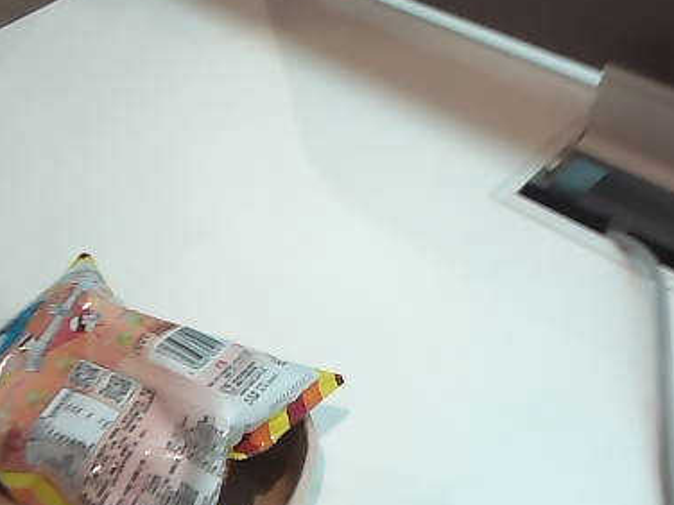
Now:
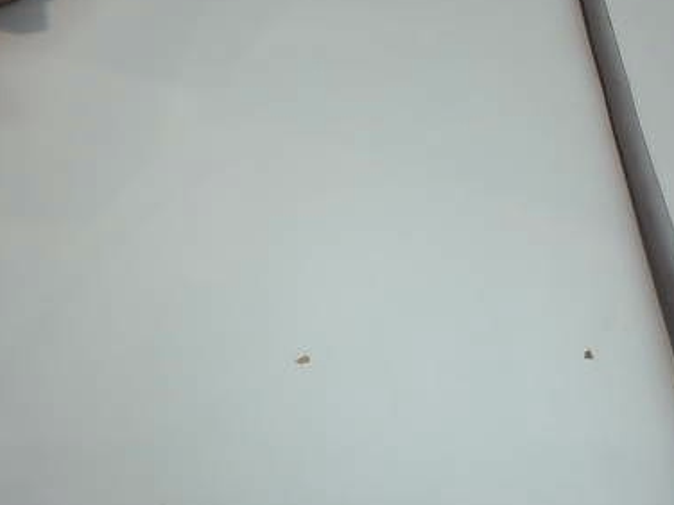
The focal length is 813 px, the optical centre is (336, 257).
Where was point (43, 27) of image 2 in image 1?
out of view
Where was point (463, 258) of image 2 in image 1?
out of view
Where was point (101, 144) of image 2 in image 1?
out of view
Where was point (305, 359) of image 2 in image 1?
out of view
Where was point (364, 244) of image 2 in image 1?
out of view
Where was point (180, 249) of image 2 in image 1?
out of view
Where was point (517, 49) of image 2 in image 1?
out of view
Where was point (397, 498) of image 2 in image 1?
out of view
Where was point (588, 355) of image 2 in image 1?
out of view
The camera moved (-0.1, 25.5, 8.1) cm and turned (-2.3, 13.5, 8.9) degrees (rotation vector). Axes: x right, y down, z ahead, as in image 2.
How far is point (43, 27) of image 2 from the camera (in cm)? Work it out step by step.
Same point in image 1: out of view, so can't triangulate
Depth: about 29.2 cm
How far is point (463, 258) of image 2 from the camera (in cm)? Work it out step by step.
Same point in image 1: out of view, so can't triangulate
Depth: about 22.0 cm
